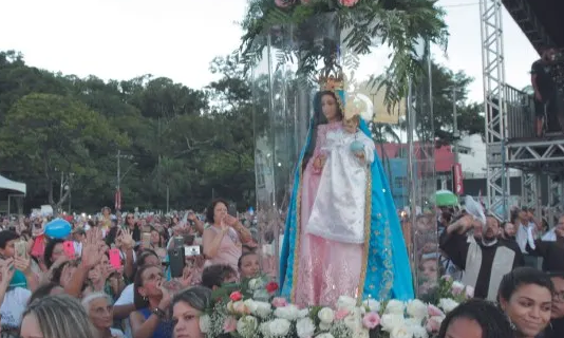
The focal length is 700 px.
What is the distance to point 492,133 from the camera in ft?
44.5

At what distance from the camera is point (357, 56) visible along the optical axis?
456 cm

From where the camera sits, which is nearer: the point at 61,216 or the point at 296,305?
the point at 296,305

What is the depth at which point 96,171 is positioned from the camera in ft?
145

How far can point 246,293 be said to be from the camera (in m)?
4.17

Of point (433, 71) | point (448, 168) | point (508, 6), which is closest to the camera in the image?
point (433, 71)

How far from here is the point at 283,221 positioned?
4.86m

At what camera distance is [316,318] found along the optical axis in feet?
12.0

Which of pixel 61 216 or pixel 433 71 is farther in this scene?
pixel 61 216

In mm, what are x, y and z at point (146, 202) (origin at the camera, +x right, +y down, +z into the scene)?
(-10333, 2532, 52657)

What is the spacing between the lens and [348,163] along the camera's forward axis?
14.3ft

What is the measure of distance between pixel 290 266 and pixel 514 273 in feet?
4.82

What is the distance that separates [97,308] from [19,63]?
203 feet

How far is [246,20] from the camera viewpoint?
192 inches

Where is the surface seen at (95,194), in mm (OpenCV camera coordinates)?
(-13661, 1896, 50549)

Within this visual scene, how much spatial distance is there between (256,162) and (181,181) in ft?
152

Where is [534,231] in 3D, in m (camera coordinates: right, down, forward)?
(4.41, 1.10, 12.35)

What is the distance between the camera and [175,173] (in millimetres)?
51141

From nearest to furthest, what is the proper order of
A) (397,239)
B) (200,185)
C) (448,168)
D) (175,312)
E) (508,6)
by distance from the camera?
(175,312)
(397,239)
(508,6)
(448,168)
(200,185)

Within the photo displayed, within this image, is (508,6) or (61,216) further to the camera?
(61,216)

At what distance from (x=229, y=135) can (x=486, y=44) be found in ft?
123

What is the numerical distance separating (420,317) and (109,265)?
3.51m

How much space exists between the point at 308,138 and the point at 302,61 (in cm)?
61
